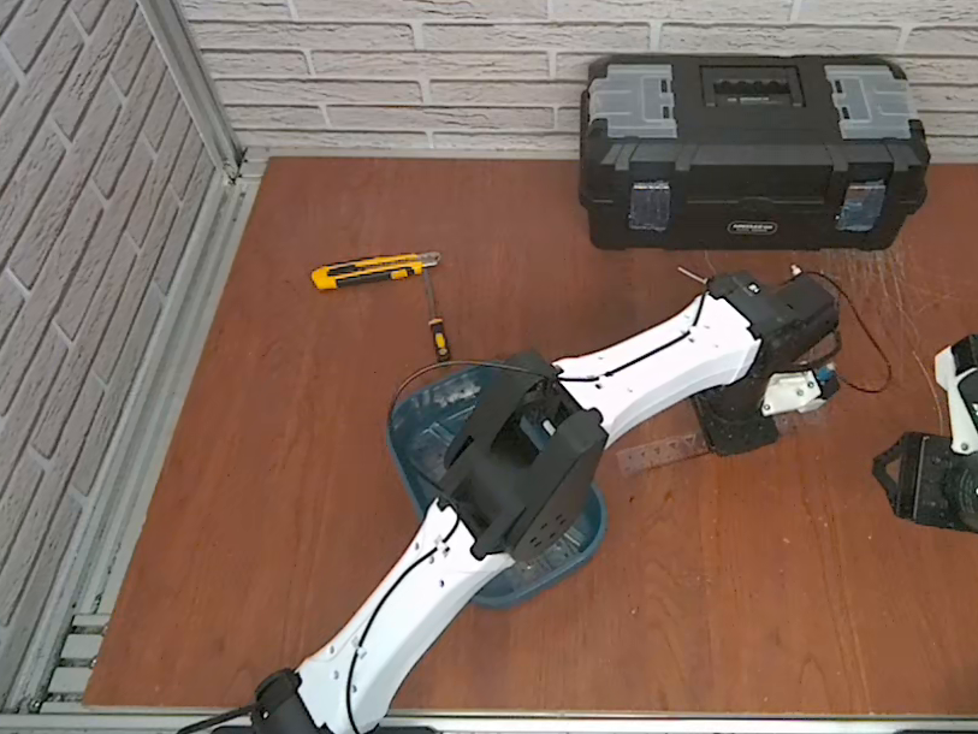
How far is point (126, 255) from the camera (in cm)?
101.1
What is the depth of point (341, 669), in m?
0.64
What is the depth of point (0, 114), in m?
0.79
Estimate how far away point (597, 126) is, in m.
1.02
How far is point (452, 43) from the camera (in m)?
1.13
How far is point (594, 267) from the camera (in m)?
1.12
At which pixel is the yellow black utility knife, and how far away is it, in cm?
(380, 266), 111.1 cm
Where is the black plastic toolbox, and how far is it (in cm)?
(740, 151), 99.5 cm
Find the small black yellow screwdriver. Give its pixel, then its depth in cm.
(442, 342), 102.2 cm
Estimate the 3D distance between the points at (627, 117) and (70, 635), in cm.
78.9
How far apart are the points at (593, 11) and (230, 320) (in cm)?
58.7
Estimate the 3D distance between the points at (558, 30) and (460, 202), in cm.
26.5
